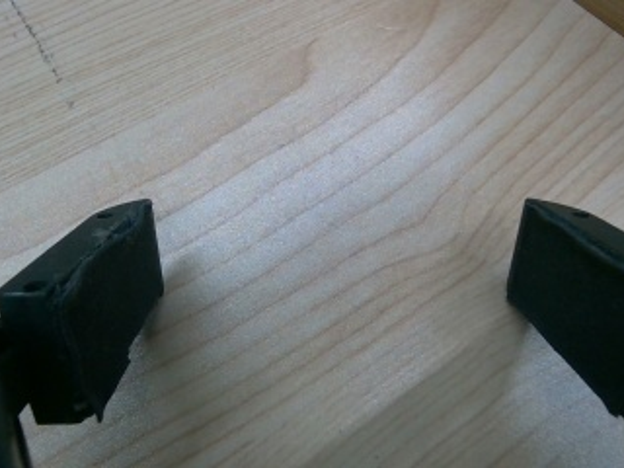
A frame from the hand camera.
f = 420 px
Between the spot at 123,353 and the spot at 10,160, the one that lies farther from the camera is the spot at 10,160.
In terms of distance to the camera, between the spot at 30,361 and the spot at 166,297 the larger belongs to the spot at 166,297.
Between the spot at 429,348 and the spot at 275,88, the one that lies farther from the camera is the spot at 275,88.
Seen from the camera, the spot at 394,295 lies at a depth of 10 cm.
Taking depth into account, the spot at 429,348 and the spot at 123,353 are 6 cm apart.
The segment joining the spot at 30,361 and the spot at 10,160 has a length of 7 cm.
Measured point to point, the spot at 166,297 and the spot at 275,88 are 7 cm apart.
